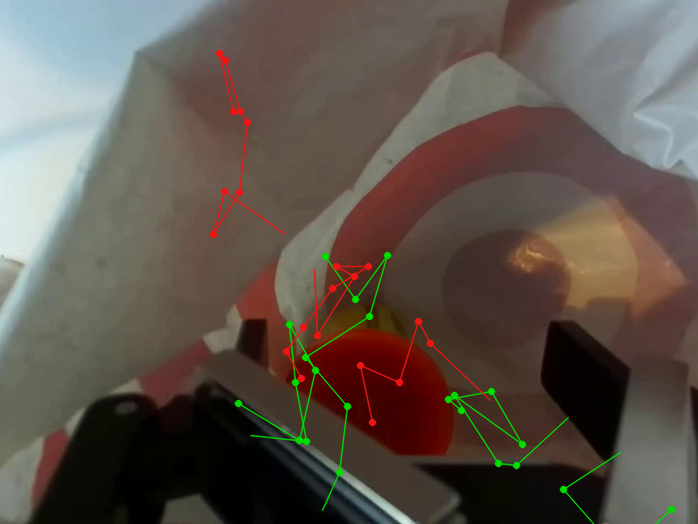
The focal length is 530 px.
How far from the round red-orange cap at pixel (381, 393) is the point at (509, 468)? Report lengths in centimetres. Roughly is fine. 6 centimeters
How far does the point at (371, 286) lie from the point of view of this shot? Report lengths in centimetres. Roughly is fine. 20 centimeters
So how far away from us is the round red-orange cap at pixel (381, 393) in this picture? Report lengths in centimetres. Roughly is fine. 15 centimeters
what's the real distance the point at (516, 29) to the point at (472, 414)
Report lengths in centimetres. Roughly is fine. 14 centimeters
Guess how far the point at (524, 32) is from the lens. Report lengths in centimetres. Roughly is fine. 18 centimeters
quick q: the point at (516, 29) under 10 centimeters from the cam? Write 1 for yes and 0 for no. 0
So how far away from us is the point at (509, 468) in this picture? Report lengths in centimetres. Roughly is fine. 10 centimeters
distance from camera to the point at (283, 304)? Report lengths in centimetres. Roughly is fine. 21 centimeters
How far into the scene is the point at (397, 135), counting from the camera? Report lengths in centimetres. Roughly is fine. 19 centimeters
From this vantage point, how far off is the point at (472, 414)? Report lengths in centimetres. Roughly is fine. 22 centimeters
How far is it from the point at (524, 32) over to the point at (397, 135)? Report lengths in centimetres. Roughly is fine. 5 centimeters
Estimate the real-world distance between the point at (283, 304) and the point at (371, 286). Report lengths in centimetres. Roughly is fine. 3 centimeters
